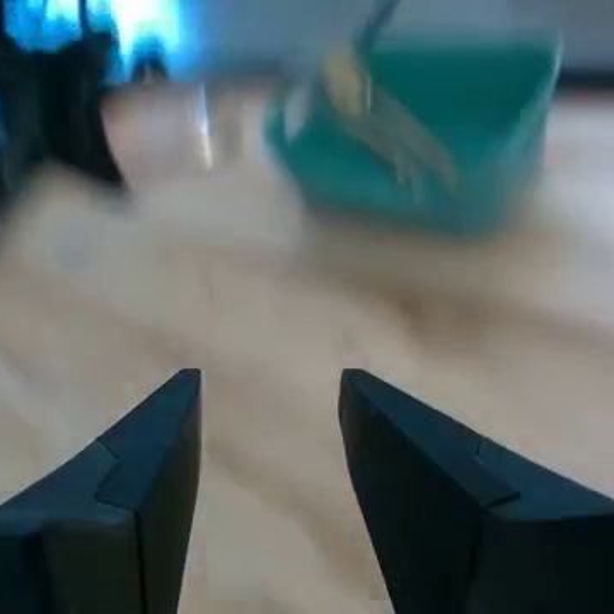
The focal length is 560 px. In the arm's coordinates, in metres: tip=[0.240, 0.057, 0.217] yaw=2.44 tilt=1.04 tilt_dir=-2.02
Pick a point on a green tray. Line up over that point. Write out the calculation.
Green tray: pixel (422, 127)
Spot straight below the gripper: (435, 591)
Gap right in the image: about 0.063 m (measured parallel to the ground, though from here the point appears left of the landing spot)
Gap up in the image: about 0.366 m
Image right, in the arm's axes = (cos(yaw), sin(yaw)) = (cos(2.44), sin(2.44)) = (-0.764, 0.645)
Image up, in the arm's axes = (-sin(yaw), cos(yaw)) = (-0.645, -0.764)
Move = gap right * image right + gap up * image up = 0.063 * (-0.764, 0.645) + 0.366 * (-0.645, -0.764) = (-0.284, -0.239) m
New position = tip + move = (0.240, 0.057) + (-0.284, -0.239) = (-0.044, -0.182) m
Distance to move = sqrt((-0.284)^2 + (-0.239)^2) = 0.371 m
Already lined up (within 0.02 m)? 0.371 >= 0.02, so no
